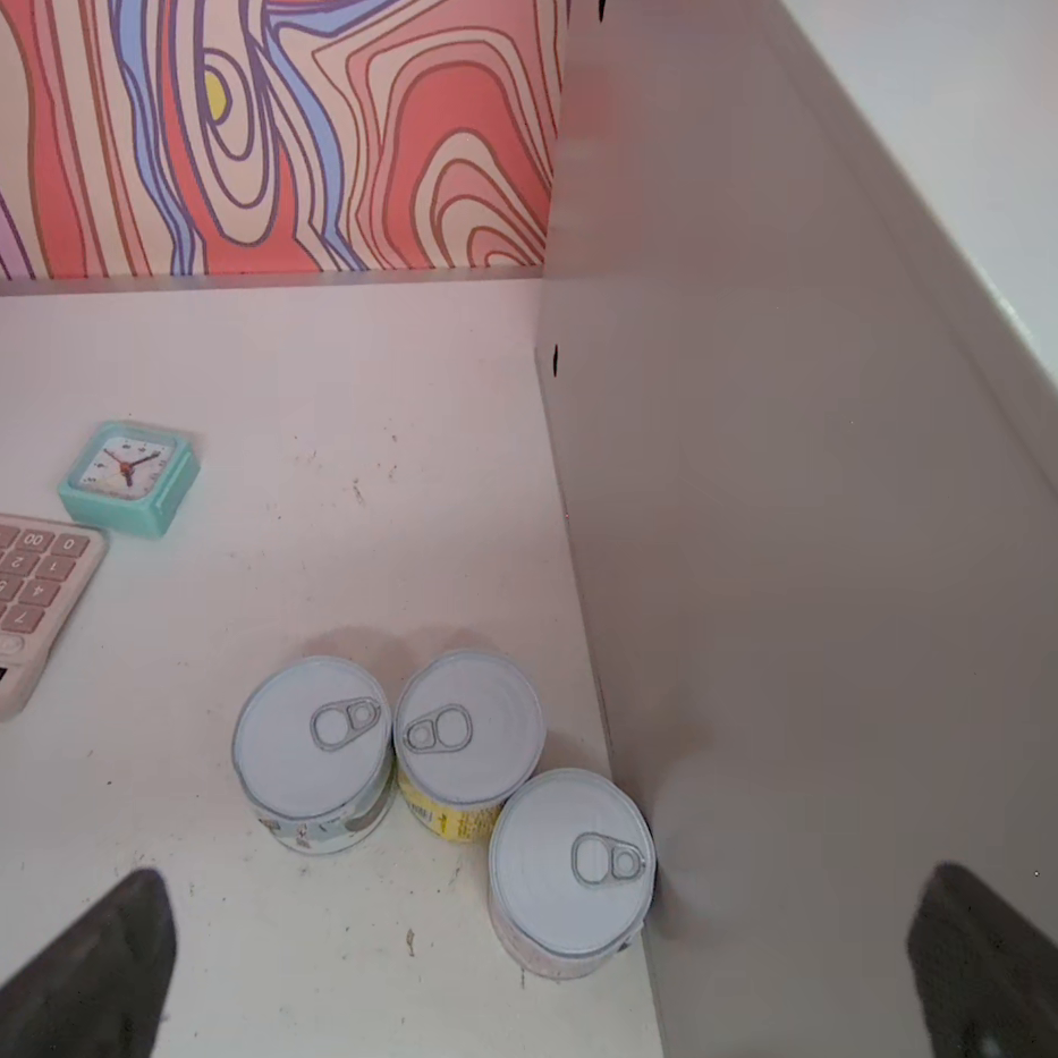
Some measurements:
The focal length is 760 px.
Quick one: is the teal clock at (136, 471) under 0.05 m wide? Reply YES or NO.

NO

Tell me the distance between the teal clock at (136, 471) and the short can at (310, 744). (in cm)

It's about 23.2 cm.

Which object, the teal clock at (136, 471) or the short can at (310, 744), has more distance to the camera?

Farther: the teal clock

